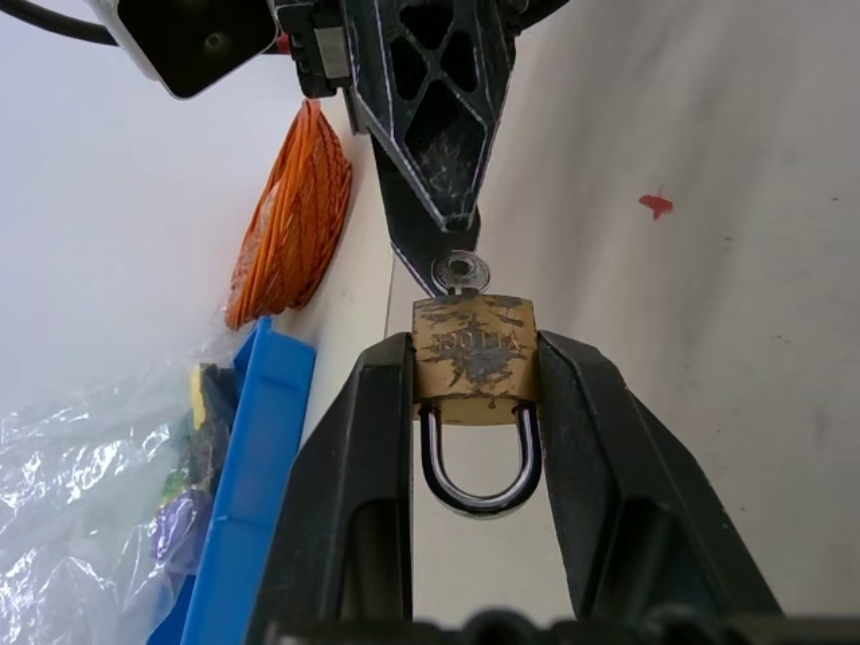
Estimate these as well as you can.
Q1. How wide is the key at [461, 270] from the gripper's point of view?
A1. The key at [461, 270]: about 1.1 centimetres.

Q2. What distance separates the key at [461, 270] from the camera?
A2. Looks like 10.4 centimetres.

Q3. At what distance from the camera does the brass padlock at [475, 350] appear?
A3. Somewhere near 9.1 centimetres.

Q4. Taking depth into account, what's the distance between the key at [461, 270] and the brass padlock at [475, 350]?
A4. About 2.0 centimetres, straight-line.

